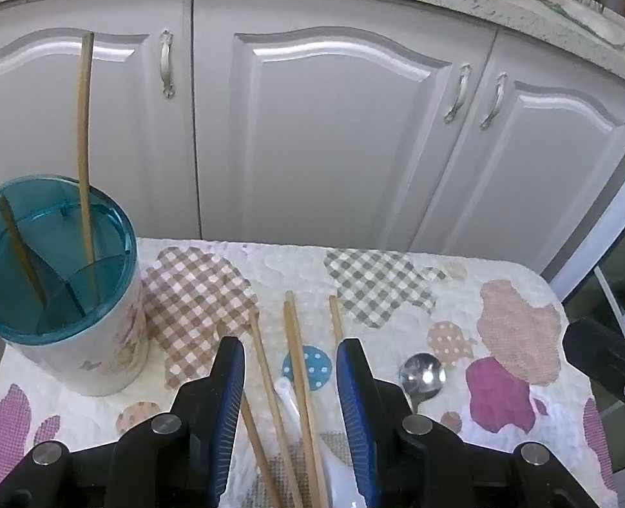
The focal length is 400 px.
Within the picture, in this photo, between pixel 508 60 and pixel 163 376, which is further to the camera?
pixel 508 60

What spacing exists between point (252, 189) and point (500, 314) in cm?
48.2

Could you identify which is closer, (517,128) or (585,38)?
(585,38)

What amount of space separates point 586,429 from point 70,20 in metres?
0.818

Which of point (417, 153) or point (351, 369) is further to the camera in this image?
point (417, 153)

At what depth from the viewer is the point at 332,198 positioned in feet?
2.424

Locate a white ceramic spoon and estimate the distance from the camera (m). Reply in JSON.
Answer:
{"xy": [348, 499], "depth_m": 0.245}

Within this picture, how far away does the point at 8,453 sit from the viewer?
218 millimetres

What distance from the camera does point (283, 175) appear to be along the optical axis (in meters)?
0.692

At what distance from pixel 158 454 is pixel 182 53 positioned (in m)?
0.562

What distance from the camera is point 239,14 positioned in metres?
0.464

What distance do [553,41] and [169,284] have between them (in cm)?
63.7

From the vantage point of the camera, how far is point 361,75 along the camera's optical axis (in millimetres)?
550

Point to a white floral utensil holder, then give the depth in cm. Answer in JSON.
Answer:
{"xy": [49, 261], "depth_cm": 24.8}

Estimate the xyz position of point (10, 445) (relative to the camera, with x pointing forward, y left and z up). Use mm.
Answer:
(224, 241, -156)

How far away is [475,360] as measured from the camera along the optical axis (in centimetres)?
35.0

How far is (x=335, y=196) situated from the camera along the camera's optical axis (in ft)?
2.416

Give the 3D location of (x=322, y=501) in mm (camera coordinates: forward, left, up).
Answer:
(240, -9, -173)

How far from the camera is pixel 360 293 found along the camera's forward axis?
0.381 m
